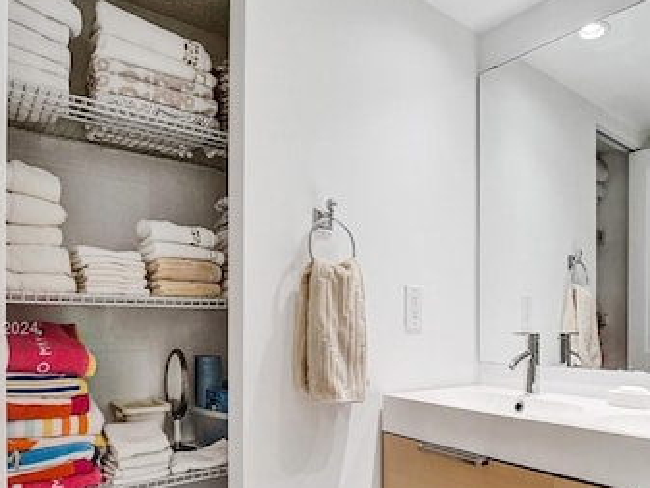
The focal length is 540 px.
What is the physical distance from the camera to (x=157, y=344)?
176 centimetres

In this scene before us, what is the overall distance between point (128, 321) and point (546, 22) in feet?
5.44

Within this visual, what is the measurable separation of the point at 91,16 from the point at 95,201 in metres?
0.55

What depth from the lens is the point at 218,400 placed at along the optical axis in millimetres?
1634

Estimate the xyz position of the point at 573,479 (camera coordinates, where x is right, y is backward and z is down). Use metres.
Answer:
(0.53, -1.04, 0.50)

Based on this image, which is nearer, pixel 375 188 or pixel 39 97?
pixel 39 97

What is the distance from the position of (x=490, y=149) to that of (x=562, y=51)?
39 centimetres

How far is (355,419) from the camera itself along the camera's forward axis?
1.55 metres

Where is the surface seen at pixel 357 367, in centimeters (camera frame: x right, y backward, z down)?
(9, -144, 34)

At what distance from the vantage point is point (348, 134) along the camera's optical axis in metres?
1.65

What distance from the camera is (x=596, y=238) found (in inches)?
66.7

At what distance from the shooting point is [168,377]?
174cm

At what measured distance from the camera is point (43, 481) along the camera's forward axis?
4.17 ft

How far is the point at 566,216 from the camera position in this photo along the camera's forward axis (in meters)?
1.79

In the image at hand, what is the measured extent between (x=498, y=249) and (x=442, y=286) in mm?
280

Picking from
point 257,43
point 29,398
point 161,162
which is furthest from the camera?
point 161,162

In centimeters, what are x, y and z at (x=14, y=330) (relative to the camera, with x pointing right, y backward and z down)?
(-74, -144, 23)

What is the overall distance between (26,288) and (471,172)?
1.43m

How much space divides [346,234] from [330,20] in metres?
0.60

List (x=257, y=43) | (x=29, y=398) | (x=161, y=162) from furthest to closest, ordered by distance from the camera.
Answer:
(x=161, y=162) → (x=257, y=43) → (x=29, y=398)

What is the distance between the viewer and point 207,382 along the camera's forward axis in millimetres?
1726

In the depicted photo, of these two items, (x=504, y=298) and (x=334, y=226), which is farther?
(x=504, y=298)

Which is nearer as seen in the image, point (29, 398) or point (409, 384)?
point (29, 398)
